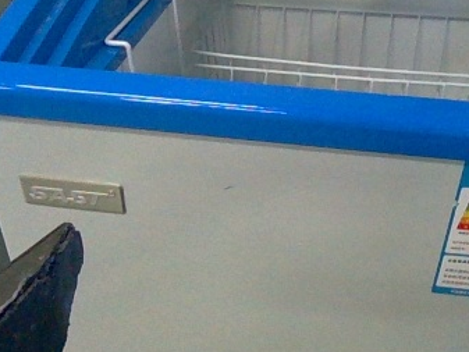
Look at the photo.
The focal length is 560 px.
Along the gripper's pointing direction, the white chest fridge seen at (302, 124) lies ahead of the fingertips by 194 millimetres.
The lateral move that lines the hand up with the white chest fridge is 20 millimetres right.
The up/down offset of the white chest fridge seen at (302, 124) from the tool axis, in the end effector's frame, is 82 millimetres down.
